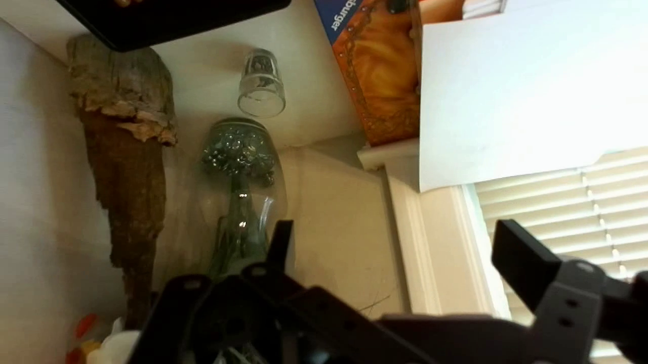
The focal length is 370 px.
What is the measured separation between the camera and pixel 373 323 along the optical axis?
87 millimetres

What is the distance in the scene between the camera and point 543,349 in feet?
0.244

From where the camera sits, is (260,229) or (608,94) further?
(260,229)

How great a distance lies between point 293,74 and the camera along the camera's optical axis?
44.4 cm

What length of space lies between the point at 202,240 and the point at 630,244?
1.788ft

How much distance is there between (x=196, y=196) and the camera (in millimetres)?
543

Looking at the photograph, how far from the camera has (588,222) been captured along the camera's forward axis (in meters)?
0.459

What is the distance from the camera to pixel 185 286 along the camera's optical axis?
10.5 centimetres

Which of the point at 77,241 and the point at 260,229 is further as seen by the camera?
the point at 260,229

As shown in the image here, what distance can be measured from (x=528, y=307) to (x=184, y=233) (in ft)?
1.609

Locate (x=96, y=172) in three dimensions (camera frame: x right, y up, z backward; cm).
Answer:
(-21.4, 1.1, -34.6)

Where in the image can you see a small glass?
(261, 86)

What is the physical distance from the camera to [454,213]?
48.4 cm

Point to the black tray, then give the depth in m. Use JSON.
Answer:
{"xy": [202, 22], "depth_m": 0.311}

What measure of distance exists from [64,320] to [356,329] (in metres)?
0.372

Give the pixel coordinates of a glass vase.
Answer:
[243, 186]

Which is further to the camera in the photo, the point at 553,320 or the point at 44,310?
the point at 44,310

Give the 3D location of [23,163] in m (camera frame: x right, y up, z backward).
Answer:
(-0.272, 0.019, -0.333)

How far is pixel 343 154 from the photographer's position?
571mm

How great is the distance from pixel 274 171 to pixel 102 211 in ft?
0.716
